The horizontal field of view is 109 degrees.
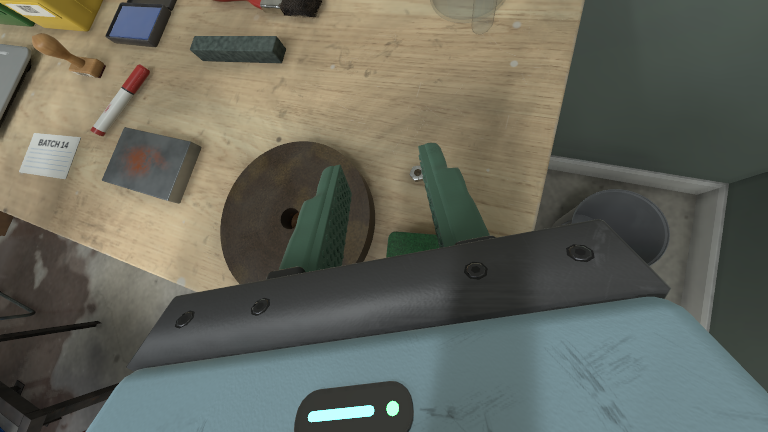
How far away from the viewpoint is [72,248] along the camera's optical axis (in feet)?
5.45

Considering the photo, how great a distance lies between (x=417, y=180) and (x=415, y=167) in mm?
15

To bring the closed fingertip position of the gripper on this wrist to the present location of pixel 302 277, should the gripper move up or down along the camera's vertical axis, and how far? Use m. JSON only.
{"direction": "down", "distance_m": 0.040}

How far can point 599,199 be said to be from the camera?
89.5 cm

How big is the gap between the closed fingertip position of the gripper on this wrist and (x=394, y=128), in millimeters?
214

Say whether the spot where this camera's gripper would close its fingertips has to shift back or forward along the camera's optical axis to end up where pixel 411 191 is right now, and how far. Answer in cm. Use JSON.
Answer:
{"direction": "forward", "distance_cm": 17.6}

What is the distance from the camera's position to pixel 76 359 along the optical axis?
1497mm

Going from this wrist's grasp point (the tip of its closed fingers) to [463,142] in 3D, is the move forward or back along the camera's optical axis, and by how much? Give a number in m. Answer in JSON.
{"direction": "forward", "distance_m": 0.172}

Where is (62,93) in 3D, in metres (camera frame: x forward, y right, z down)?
(0.518, -0.599, -0.228)

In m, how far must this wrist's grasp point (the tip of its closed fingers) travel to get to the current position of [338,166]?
0.02

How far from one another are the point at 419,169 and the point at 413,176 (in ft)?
0.04

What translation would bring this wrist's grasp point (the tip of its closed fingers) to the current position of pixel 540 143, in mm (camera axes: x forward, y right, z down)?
(152, 171, -55)

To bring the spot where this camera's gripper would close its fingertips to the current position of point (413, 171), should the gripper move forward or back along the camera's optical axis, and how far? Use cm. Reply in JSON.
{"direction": "forward", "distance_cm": 17.1}

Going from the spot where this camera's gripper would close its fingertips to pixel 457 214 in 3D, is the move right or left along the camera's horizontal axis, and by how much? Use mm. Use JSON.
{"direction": "right", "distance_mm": 25}

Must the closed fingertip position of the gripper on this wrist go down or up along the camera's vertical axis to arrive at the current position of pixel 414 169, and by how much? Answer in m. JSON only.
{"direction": "up", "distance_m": 0.029}

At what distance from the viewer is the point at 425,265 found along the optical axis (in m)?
0.06

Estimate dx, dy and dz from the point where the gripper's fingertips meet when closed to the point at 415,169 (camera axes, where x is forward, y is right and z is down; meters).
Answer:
(0.171, 0.037, -0.029)

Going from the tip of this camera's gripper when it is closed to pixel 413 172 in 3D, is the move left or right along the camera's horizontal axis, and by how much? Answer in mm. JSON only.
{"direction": "right", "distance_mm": 35}

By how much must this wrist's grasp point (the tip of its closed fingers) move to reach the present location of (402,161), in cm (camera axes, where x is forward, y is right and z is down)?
(18.5, 2.3, -4.1)
